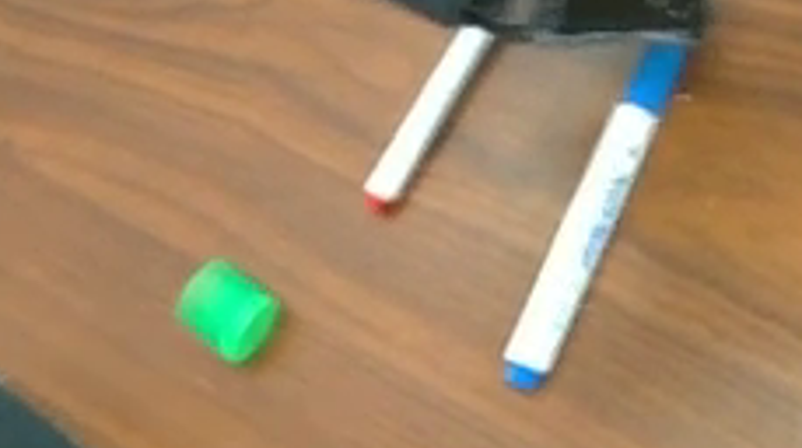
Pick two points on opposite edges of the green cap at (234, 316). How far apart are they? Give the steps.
True span ≈ 3.4 cm
Opposite edges: (194, 280), (265, 343)
Apparent span = √((265 - 194)² + (343 - 280)²) = 95 px
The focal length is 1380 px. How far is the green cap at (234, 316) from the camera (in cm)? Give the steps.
Depth = focal length · true span / apparent span = 1380 · 3.4 / 95 = 49.4 cm
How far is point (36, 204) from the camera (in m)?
0.56
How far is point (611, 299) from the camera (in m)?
0.42
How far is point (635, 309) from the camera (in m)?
0.41
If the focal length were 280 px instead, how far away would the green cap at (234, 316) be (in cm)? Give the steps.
Depth = focal length · true span / apparent span = 280 · 3.4 / 95 = 10.0 cm
